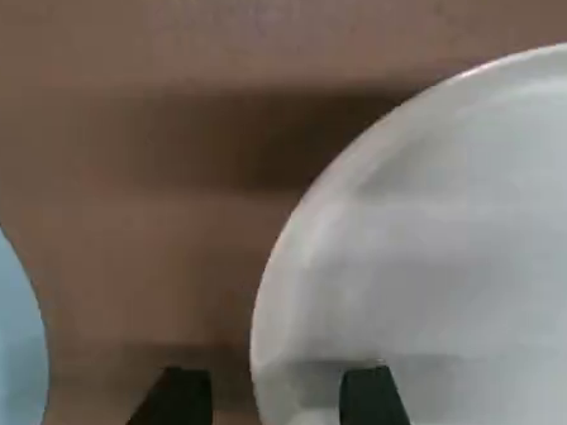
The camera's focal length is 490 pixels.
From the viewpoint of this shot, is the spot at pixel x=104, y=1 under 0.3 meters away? Yes
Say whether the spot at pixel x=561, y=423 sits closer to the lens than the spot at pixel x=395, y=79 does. No
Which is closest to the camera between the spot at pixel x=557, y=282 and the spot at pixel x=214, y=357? spot at pixel x=557, y=282
